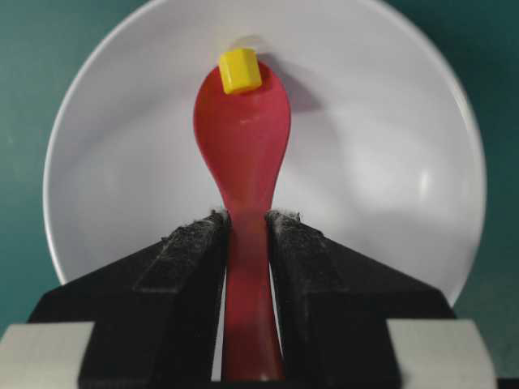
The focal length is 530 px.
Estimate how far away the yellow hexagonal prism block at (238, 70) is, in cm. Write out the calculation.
Physical size ≈ 1.4 cm
Endpoints: (220, 74), (258, 66)
Apparent size = √((258 − 220)² + (74 − 66)²) = 39 px
Depth = focal length × physical size ÷ apparent size = 530 × 1.4 ÷ 39 = 19.0 cm
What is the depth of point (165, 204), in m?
0.234
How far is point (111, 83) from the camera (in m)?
0.199
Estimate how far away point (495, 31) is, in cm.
22.6
